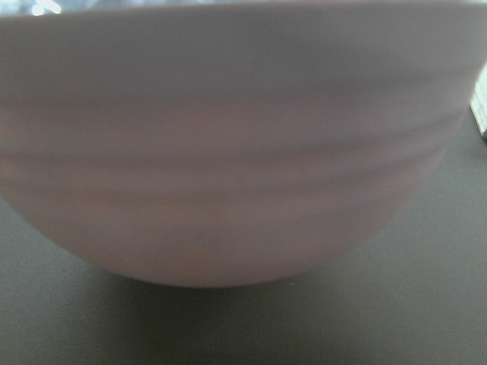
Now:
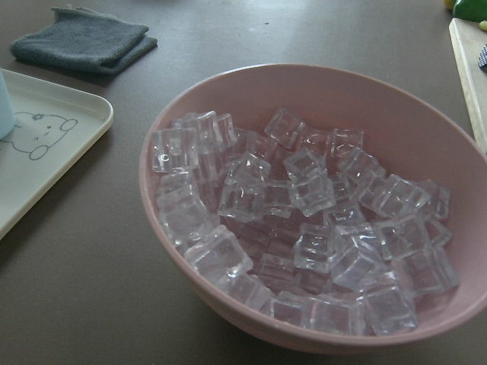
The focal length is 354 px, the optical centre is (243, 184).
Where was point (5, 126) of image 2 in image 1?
out of view
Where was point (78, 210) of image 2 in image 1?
out of view
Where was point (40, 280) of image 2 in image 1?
out of view
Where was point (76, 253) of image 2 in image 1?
out of view
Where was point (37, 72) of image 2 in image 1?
out of view
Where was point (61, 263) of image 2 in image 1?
out of view
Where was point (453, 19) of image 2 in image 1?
out of view
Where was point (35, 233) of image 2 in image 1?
out of view
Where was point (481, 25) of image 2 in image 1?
out of view
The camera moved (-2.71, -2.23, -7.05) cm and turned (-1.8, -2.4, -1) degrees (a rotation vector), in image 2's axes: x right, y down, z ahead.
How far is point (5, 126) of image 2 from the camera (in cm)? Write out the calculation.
Same point in image 1: out of view, so can't triangulate
Estimated depth: about 31.9 cm
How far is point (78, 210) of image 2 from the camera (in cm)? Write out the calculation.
Same point in image 1: out of view, so can't triangulate
Estimated depth: about 27.6 cm
